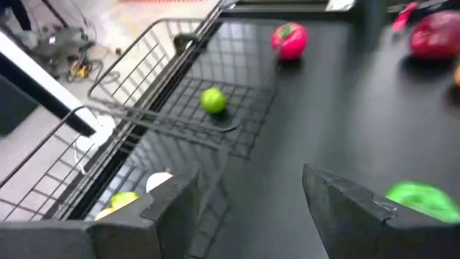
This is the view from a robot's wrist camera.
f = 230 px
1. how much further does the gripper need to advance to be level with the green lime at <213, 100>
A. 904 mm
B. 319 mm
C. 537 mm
B.
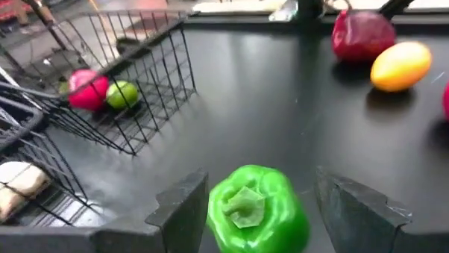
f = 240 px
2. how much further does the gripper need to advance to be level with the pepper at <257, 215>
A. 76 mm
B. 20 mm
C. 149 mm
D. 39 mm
D.
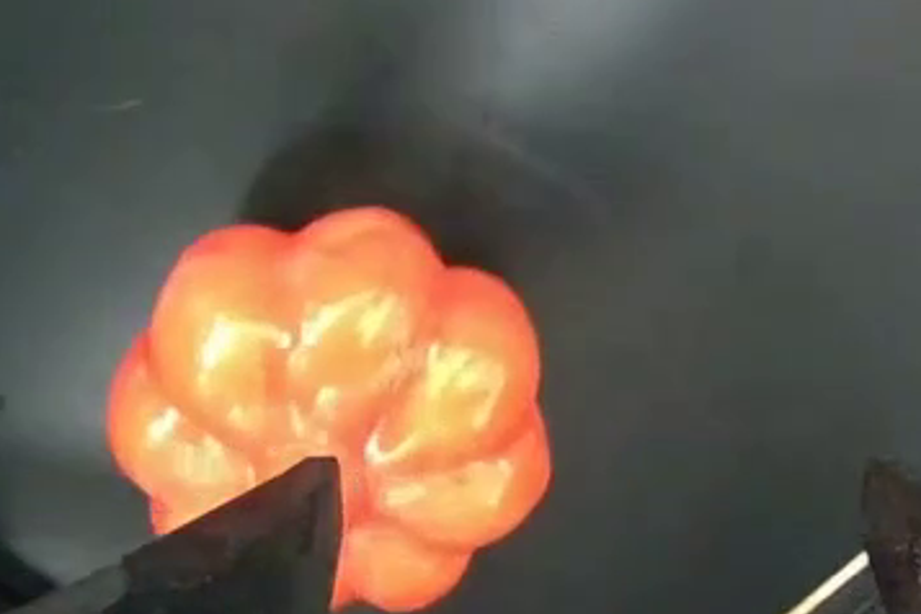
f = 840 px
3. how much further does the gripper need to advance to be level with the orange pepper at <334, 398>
24 mm
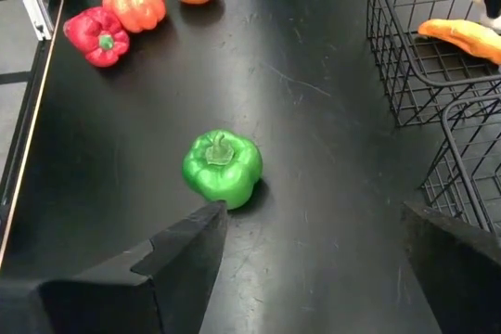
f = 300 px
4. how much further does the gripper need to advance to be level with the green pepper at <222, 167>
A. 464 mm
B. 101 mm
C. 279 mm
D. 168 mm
D.
